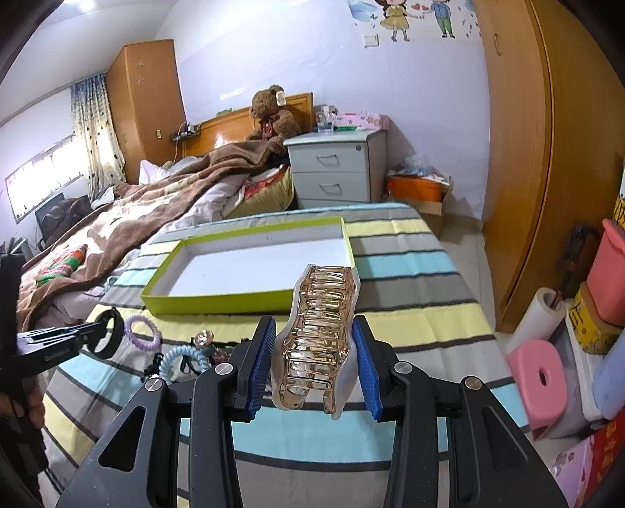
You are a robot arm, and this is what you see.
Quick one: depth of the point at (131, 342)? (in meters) 0.236 meters
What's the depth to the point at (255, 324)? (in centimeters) 25.0 centimeters
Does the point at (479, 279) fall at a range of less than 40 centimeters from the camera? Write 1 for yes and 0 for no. 0
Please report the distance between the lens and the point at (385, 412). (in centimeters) 6.1 centimeters
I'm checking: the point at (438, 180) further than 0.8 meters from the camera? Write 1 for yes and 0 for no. 1
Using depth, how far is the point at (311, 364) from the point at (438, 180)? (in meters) 1.273 meters
